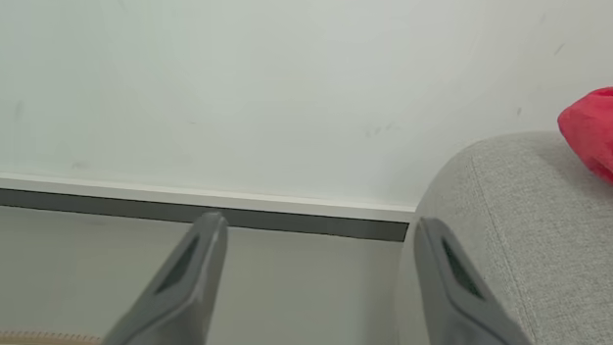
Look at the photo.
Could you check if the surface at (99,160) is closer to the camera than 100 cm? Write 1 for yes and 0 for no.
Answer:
1
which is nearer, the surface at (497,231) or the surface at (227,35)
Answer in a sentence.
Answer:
It's the surface at (497,231).
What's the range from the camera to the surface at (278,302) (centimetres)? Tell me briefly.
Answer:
70.2 cm from the camera.
